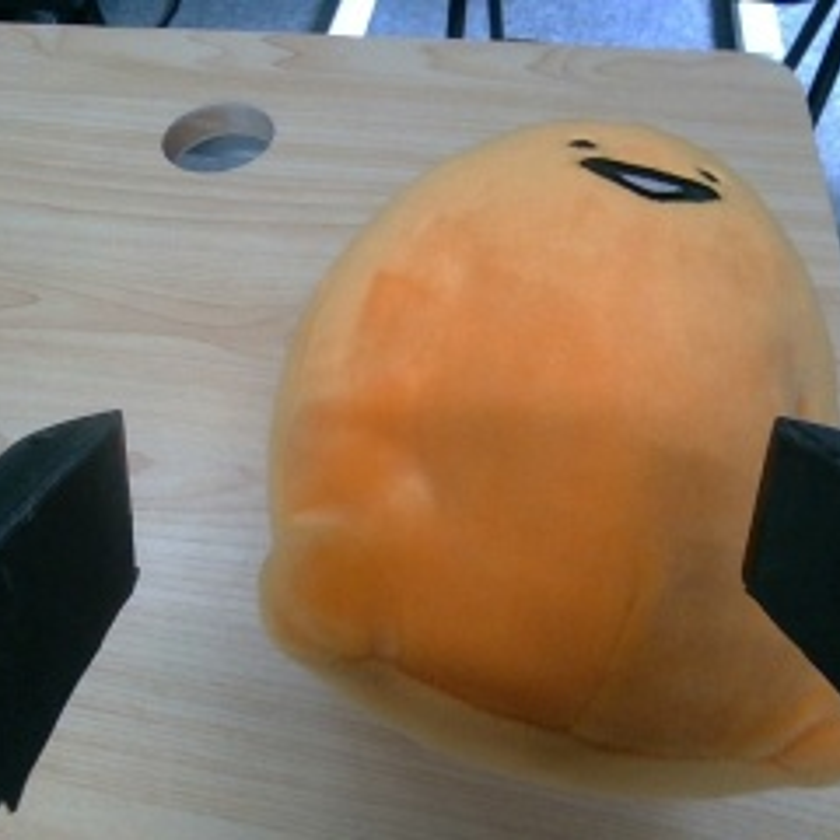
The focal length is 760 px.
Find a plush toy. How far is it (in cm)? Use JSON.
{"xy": [561, 341], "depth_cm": 12.7}
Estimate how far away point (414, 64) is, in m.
0.357
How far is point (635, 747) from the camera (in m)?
0.122
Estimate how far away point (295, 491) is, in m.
0.144
